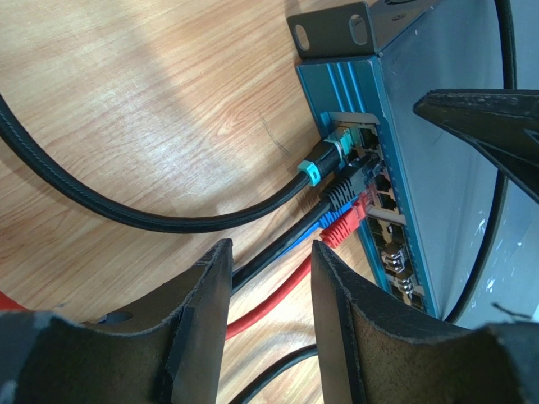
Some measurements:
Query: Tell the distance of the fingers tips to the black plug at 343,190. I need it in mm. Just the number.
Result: 49
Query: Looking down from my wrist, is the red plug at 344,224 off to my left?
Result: no
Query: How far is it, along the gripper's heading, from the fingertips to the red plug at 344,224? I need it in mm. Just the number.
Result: 37
